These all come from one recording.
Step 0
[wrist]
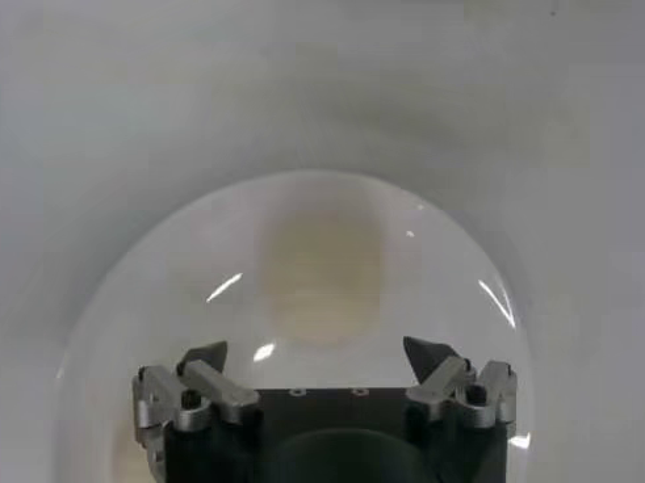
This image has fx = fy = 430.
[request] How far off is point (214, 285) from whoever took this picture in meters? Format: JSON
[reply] {"value_m": 0.276}
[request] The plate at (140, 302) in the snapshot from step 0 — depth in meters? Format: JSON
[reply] {"value_m": 0.262}
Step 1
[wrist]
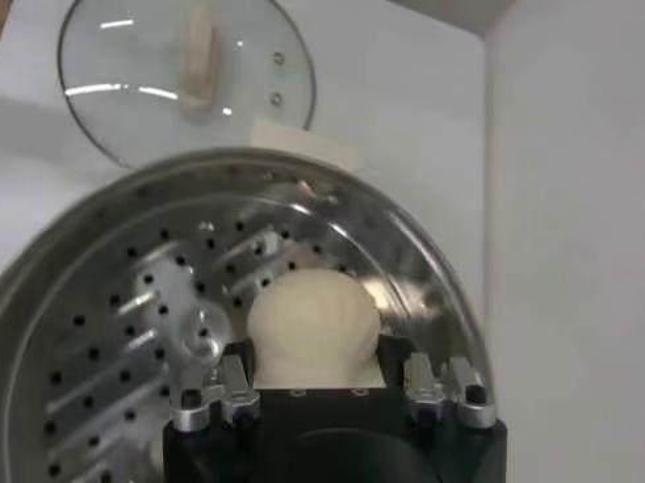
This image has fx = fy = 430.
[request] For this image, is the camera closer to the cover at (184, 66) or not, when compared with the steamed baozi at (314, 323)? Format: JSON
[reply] {"value": false}
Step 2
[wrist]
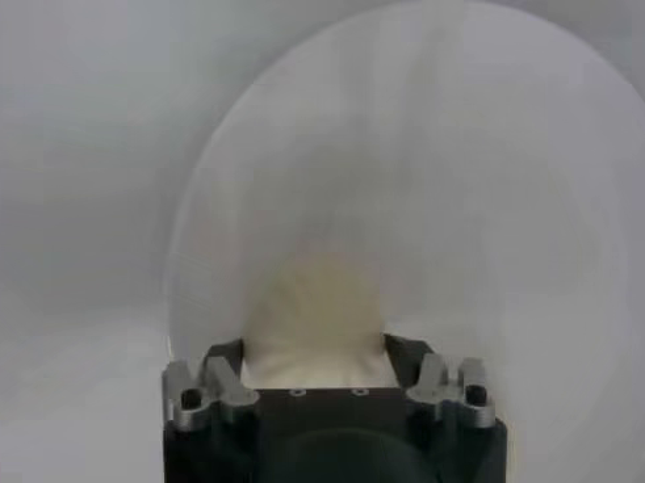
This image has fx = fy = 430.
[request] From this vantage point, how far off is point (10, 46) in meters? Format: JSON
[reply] {"value_m": 0.206}
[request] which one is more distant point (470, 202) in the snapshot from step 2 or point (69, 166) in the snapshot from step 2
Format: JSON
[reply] {"value": "point (470, 202) in the snapshot from step 2"}
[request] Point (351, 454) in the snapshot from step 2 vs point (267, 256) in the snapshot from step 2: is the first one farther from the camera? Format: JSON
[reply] {"value": false}
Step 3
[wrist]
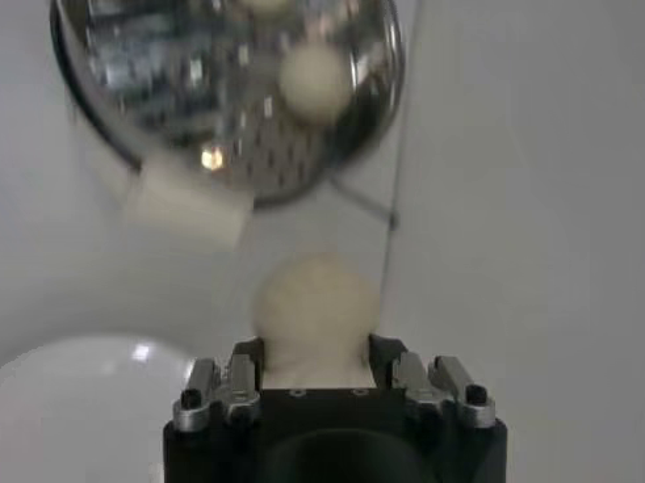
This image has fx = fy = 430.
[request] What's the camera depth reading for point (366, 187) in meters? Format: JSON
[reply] {"value_m": 0.642}
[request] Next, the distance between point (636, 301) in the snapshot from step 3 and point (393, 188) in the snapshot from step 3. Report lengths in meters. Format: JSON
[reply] {"value_m": 0.338}
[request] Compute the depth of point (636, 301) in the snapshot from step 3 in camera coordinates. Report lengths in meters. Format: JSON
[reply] {"value_m": 0.427}
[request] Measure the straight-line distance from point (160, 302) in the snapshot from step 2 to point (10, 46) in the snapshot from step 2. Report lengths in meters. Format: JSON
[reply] {"value_m": 0.148}
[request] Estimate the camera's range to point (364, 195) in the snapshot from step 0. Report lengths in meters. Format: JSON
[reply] {"value_m": 0.300}
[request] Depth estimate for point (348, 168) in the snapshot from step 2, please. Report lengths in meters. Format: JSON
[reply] {"value_m": 0.242}
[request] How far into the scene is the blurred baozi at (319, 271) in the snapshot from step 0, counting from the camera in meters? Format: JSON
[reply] {"value_m": 0.294}
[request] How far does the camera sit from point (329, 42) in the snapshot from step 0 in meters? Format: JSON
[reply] {"value_m": 0.300}
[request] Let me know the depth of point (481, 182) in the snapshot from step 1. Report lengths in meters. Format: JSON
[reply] {"value_m": 0.602}
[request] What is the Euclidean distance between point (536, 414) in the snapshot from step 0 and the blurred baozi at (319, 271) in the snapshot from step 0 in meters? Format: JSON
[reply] {"value_m": 0.214}
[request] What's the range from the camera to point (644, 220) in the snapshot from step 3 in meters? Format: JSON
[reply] {"value_m": 0.435}
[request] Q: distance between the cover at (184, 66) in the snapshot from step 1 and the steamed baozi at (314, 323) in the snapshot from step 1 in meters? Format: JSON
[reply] {"value_m": 0.343}
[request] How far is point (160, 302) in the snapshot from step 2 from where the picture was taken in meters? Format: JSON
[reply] {"value_m": 0.227}
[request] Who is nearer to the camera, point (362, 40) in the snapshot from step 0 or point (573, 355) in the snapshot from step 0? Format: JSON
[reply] {"value": "point (362, 40) in the snapshot from step 0"}
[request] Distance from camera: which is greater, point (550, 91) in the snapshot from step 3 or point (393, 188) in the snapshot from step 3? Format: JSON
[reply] {"value": "point (393, 188) in the snapshot from step 3"}
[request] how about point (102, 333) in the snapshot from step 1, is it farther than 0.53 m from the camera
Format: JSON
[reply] {"value": false}
